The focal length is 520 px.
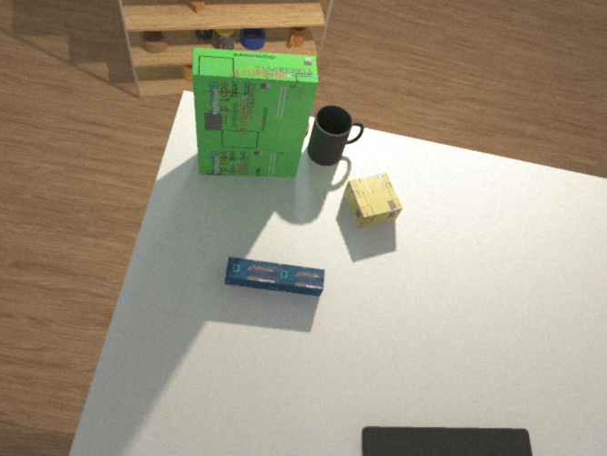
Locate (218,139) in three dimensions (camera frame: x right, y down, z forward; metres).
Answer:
(-0.158, -0.164, 0.977)

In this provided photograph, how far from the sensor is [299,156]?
3.424 feet

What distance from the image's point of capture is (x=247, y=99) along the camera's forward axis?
0.882 m

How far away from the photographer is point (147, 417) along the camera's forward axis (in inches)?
34.09

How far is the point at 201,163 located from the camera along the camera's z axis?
1.044m

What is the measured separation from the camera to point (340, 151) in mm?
1104

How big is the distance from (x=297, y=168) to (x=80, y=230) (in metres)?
1.190

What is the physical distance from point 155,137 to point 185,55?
0.355 m

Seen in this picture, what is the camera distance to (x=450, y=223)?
1.115 m

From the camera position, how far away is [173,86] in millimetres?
2293

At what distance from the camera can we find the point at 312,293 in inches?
38.92

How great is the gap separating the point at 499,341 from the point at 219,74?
28.37 inches

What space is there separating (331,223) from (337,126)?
217mm

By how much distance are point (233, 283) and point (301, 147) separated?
11.49 inches

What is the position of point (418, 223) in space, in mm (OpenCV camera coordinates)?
(248, -11, 1105)

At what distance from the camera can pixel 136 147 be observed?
2141 mm

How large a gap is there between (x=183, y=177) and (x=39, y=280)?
3.482 feet

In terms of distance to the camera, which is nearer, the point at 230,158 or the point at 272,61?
the point at 272,61

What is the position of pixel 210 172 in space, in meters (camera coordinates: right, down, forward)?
(-0.190, -0.114, 1.075)
